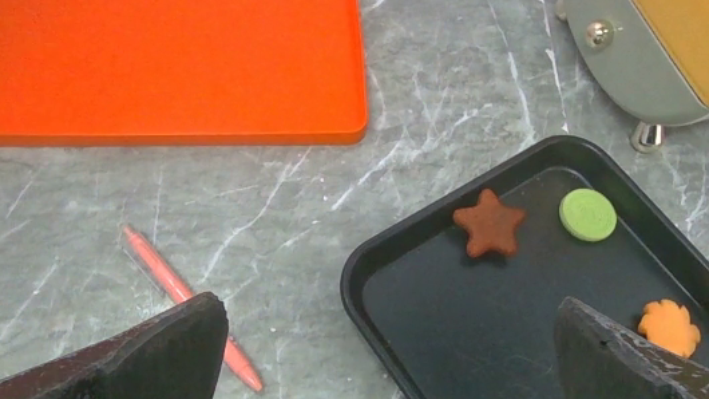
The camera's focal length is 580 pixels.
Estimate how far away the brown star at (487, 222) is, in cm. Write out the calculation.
Real size ≈ 4.7 cm
Edge pixels: (456, 224), (522, 221)
Size in pixels = √((522 - 456)² + (224 - 221)²) = 66 px
Depth = focal length · real size / size in pixels = 580 · 4.7 / 66 = 41.3 cm
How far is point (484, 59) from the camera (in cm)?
51.1
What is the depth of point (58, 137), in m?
0.406
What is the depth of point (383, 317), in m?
0.391
